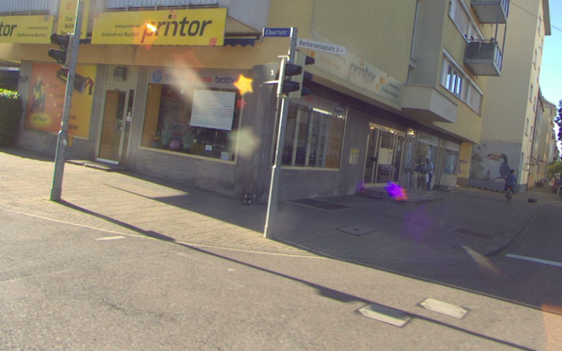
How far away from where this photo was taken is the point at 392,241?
375 inches

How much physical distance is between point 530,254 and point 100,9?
11605 millimetres

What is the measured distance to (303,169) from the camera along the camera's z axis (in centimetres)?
1319

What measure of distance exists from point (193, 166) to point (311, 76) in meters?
3.82

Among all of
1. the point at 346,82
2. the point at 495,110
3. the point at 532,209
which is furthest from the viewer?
the point at 495,110

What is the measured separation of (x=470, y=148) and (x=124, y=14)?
1297 inches

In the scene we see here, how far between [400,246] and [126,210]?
203 inches

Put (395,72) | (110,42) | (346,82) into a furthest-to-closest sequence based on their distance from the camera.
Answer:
(395,72) > (346,82) > (110,42)

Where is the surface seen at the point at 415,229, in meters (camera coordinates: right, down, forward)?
(3.22, 1.24, 11.26)

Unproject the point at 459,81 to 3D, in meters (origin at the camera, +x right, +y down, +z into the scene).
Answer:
(9.63, -4.86, 24.85)

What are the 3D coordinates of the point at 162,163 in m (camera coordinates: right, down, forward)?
(-3.17, -0.32, 12.83)

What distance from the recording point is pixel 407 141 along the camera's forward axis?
2140cm

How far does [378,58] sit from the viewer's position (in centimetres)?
1401

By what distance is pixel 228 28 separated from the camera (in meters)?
10.7

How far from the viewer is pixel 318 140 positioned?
14666 mm

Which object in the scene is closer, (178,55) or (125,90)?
(178,55)

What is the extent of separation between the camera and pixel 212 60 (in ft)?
38.3

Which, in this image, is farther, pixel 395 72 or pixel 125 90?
pixel 395 72

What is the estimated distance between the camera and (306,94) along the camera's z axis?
505 inches

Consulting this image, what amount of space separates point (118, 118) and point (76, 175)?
5.45 metres

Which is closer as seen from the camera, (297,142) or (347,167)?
(297,142)

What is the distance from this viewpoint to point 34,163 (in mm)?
12851

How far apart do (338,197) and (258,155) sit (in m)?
5.03
